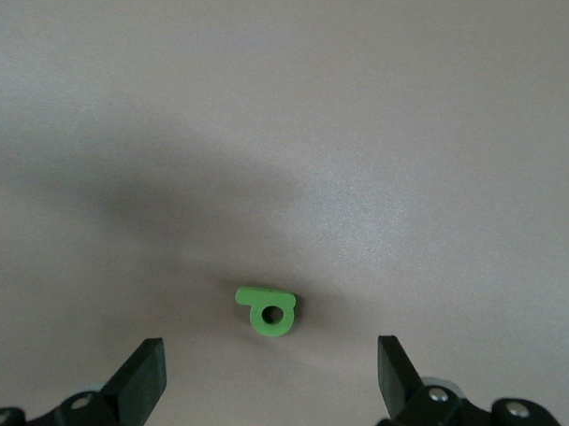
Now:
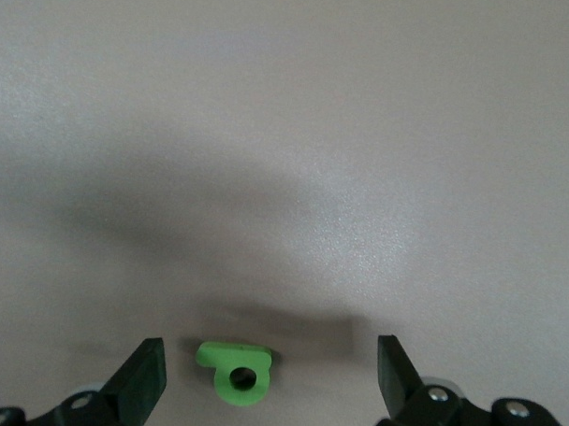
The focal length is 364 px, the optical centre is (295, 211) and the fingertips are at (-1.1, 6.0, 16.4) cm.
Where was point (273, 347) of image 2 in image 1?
[296, 291]
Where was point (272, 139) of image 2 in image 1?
[275, 135]
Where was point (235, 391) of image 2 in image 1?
[266, 325]
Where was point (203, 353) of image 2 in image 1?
[241, 294]
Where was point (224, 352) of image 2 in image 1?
[257, 294]
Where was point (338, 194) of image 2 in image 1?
[337, 186]
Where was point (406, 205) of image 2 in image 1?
[400, 196]
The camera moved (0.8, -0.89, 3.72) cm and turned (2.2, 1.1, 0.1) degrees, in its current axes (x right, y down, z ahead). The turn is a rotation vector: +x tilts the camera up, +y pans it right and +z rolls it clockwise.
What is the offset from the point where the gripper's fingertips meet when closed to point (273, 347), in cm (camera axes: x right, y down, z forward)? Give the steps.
In image 1: (296, 291)
Lens distortion: small
Without the rotation = (296, 291) rotated by (-2.2, -1.1, -0.1) degrees = (289, 306)
Parallax in y = 306 − 347 = -41 px
Pixels from centre = 306 − 211 = 95 px
Depth = (focal length × move down − pixels from centre × move ahead) / parallax = (364 × (-0.89) − 95 × 3.72) / (-41) = (-323.96 − 353.4) / (-41) = -677.36 / (-41) = 16.5 cm
Right of the camera = (x − centre x) × depth / focal length = (273 − 295) × 16.5 / 364 = -1.0 cm
Down from the camera = (y − centre y) × depth / focal length = (347 − 211) × 16.5 / 364 = 6.2 cm
From the fingertips = (right, down, depth) − fingertips = (-1.0, 6.2, 16.5) − (-1.1, 6.0, 16.4) = (0.1, 0.2, 0.1) cm
If I closed now, would that point be between the fingertips? yes
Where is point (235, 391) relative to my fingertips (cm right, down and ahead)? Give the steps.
In image 1: (266, 325)
Lens distortion: small
Without the rotation = (266, 325) rotated by (-2.2, -1.1, -0.1) degrees = (259, 341)
Parallax in y = 341 − 391 = -50 px
Pixels from centre = 341 − 211 = 130 px
Depth = (focal length × move down − pixels from centre × move ahead) / parallax = (364 × (-0.89) − 130 × 3.72) / (-50) = (-323.96 − 483.6) / (-50) = -807.56 / (-50) = 16.2 cm
Right of the camera = (x − centre x) × depth / focal length = (235 − 295) × 16.2 / 364 = -2.7 cm
Down from the camera = (y − centre y) × depth / focal length = (391 − 211) × 16.2 / 364 = 8.0 cm
From the fingertips = (right, down, depth) − fingertips = (-2.7, 8.0, 16.2) − (-1.1, 6.0, 16.4) = (-1.6, 2.0, -0.2) cm
If I closed now, would that point be between the fingertips? no
